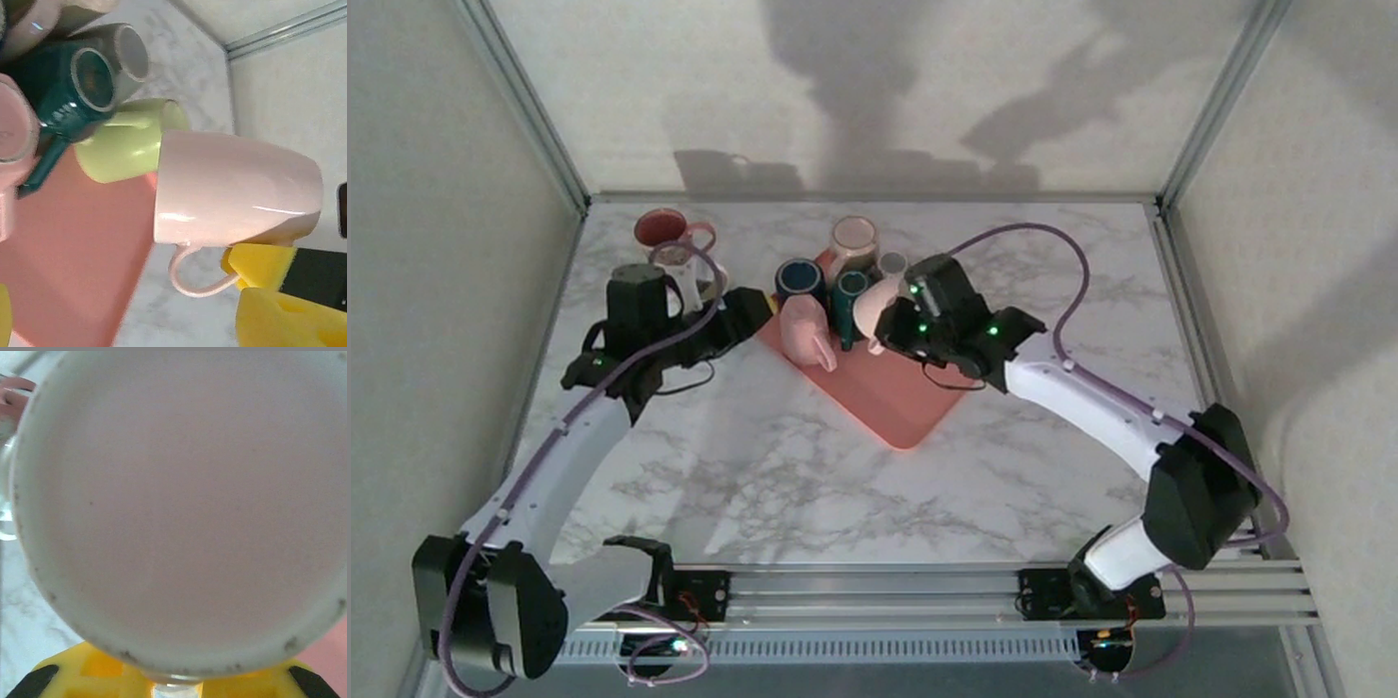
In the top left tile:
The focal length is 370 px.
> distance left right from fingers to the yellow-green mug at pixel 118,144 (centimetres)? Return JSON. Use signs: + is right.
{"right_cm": -0.9}
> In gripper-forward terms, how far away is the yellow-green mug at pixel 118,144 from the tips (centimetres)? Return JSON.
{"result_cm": 27.0}
